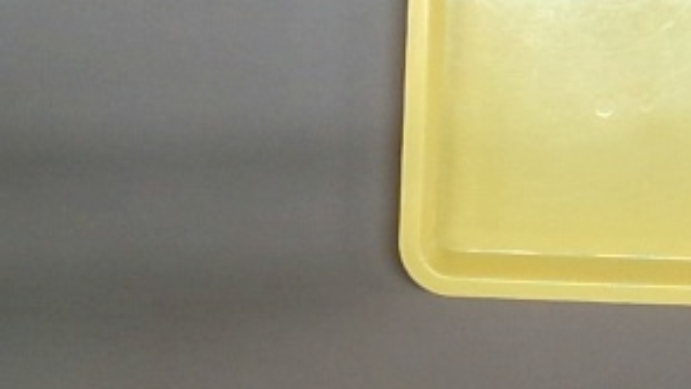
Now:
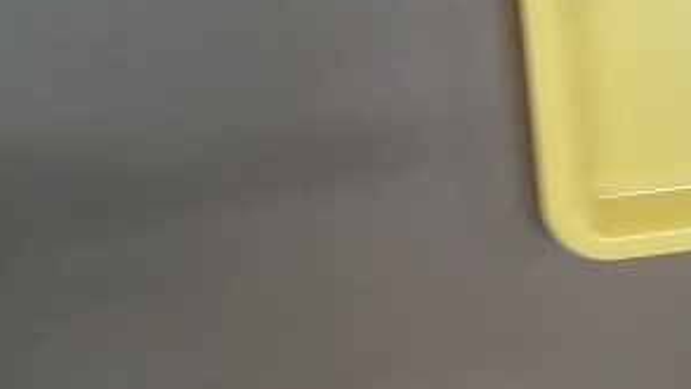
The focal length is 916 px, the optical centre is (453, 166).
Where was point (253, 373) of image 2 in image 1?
[141, 353]
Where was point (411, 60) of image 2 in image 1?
[318, 112]
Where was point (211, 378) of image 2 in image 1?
[105, 352]
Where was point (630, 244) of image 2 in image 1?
[463, 284]
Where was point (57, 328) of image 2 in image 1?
out of view
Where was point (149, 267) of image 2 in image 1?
[78, 244]
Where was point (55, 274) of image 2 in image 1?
out of view
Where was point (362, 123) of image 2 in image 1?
[271, 155]
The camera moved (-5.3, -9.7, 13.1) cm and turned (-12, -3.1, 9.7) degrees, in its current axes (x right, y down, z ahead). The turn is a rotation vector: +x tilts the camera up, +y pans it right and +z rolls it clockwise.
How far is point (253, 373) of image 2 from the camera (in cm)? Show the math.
Same point in image 1: (141, 353)
Lens distortion: small
With the camera's turn undone = (141, 353) rotated by (12, 3.1, -9.7) degrees = (221, 202)
Disparity in y = 202 − 373 = -171 px
Pixels from centre = 202 − 166 = 36 px
Depth = (focal length × move down − pixels from centre × move ahead) / disparity = (916 × (-9.7) − 36 × 13.1) / (-171) = (-8885.2 − 471.6) / (-171) = -9356.8 / (-171) = 54.7 cm
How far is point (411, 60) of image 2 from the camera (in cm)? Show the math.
Same point in image 1: (318, 112)
Lens distortion: small
With the camera's turn undone = (318, 112) rotated by (12, 3.1, -9.7) degrees = (341, -64)
Disparity in y = -64 − 60 = -124 px
Pixels from centre = -64 − 166 = -230 px
Depth = (focal length × move down − pixels from centre × move ahead) / disparity = (916 × (-9.7) − (-230) × 13.1) / (-124) = (-8885.2 − (-3013)) / (-124) = -5872.2 / (-124) = 47.4 cm
